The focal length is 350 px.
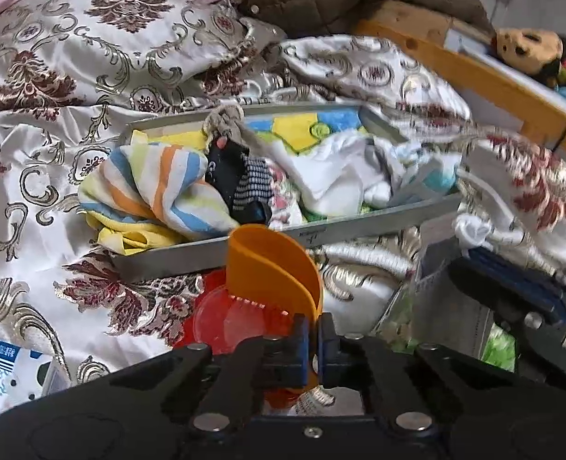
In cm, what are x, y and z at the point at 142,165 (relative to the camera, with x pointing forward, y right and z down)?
(25.3, -11.1, -5.1)

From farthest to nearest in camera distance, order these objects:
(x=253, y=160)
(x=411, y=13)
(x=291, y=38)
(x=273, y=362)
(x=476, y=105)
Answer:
(x=291, y=38) → (x=411, y=13) → (x=476, y=105) → (x=253, y=160) → (x=273, y=362)

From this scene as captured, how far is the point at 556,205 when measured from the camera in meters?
0.337

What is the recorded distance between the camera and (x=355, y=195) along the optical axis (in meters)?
0.347

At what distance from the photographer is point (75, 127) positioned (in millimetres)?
451

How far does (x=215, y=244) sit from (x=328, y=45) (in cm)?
59.9

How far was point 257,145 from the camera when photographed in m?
0.399

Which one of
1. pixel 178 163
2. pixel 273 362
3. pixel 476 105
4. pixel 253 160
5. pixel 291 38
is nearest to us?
pixel 273 362

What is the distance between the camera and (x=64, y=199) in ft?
1.068

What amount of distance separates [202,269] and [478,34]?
0.780m

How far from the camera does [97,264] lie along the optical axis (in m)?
0.265

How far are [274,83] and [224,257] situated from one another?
0.485 m

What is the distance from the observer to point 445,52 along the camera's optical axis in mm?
558

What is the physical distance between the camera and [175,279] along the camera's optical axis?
0.914 feet

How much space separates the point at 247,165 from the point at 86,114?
0.349 metres

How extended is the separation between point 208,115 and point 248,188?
23.1 centimetres

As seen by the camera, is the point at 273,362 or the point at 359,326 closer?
the point at 273,362

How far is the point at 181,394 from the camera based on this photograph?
0.238 ft

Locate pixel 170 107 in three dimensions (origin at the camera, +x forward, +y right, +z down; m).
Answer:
(0.531, -0.189, -0.203)

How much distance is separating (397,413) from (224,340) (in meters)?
0.145

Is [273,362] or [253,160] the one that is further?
[253,160]

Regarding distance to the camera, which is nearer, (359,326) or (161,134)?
(359,326)

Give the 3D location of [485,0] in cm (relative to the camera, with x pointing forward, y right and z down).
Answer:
(149.7, 119.6, -143.1)
